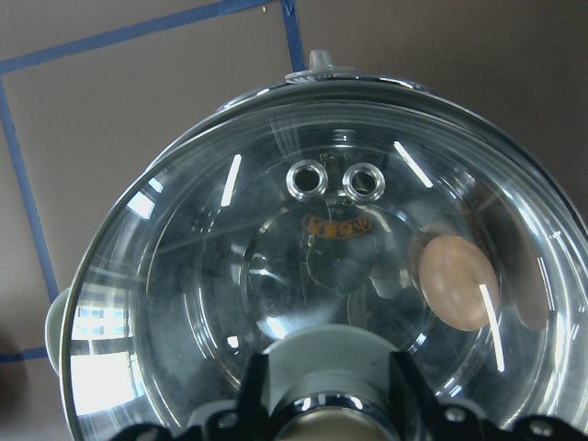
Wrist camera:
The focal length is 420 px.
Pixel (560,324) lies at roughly 18.9cm from the camera.
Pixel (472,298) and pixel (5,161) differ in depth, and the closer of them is pixel (472,298).
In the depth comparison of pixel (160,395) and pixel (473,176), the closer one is pixel (473,176).
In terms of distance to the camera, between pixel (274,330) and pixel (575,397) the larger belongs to pixel (274,330).
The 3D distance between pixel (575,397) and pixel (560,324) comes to 3.1cm.
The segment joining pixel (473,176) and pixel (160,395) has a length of 19.8cm.
